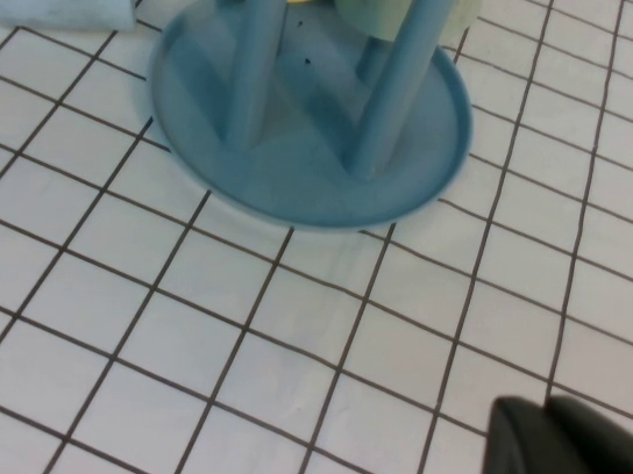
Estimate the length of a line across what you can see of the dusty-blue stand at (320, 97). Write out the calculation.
Physical size ≈ 18.8 cm
Opposite edges: (150, 81), (470, 112)
Size in pixels = √((470 - 150)² + (112 - 81)²) = 321 px
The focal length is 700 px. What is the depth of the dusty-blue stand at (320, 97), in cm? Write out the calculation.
Depth = focal length · physical size / size in pixels = 700 · 18.8 / 321 = 41.0 cm
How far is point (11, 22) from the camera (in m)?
0.41
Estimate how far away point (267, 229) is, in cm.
36.6
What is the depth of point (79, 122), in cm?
38.3
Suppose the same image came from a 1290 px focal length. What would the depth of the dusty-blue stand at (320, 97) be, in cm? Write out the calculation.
Depth = focal length · physical size / size in pixels = 1290 · 18.8 / 321 = 75.6 cm
